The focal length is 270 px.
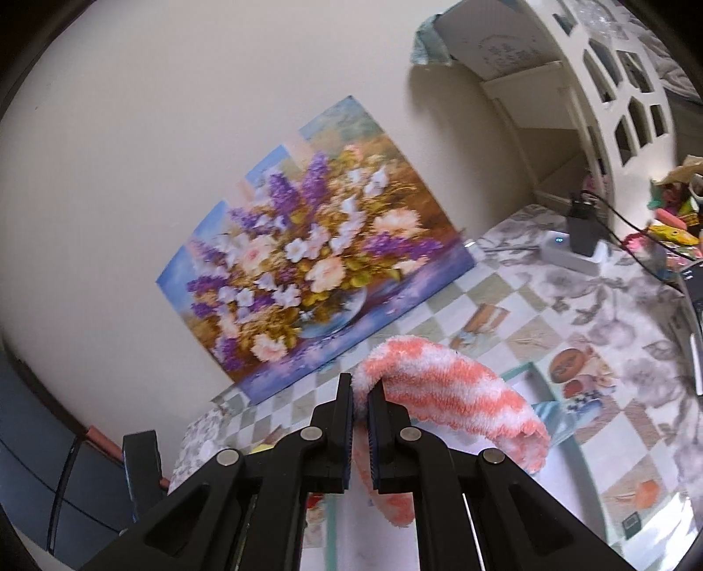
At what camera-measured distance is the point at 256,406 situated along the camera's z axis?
1.987ft

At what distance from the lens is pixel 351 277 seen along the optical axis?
48.9cm

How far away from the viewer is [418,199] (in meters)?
0.435

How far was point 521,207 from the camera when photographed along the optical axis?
19.99 inches

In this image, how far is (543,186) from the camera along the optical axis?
46.3 cm

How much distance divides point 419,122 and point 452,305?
1.186 ft

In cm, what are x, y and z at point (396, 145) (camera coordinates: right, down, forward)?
(7.0, -28.8, 40.5)

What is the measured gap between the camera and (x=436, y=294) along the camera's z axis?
1.582 feet

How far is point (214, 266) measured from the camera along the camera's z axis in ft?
1.640

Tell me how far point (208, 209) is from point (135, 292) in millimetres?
332

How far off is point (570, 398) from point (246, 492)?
313 mm

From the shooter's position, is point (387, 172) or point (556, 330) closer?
point (556, 330)

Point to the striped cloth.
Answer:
(448, 391)

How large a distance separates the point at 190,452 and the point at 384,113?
1.048 meters

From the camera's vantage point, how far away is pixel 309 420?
464 millimetres

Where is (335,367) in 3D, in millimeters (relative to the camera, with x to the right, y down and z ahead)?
(-42, 114, 523)

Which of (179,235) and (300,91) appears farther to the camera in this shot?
(179,235)

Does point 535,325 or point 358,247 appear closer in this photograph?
point 535,325
